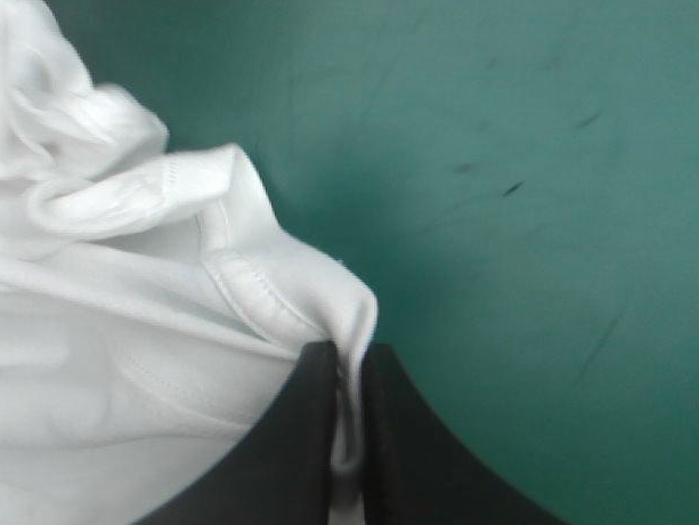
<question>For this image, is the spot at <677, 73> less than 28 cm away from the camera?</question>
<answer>Yes</answer>
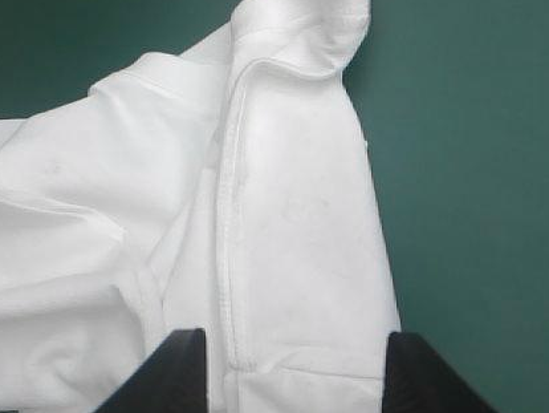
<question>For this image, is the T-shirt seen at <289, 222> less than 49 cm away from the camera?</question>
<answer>Yes</answer>
